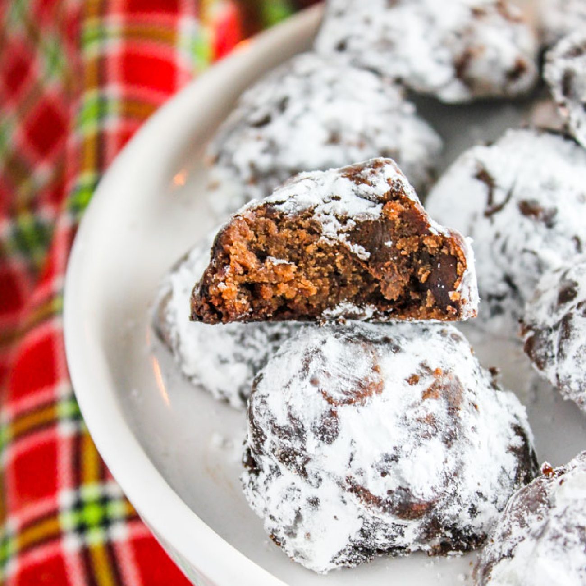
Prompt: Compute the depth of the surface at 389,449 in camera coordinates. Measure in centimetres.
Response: Approximately 16.0 cm.

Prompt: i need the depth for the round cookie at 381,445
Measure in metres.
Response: Around 0.160 m.

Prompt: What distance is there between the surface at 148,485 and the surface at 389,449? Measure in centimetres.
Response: Just about 3.8 cm.

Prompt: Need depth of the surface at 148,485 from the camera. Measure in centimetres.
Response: That's 17.4 cm.

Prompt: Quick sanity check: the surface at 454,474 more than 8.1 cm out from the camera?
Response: yes

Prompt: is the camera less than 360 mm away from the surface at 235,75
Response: yes

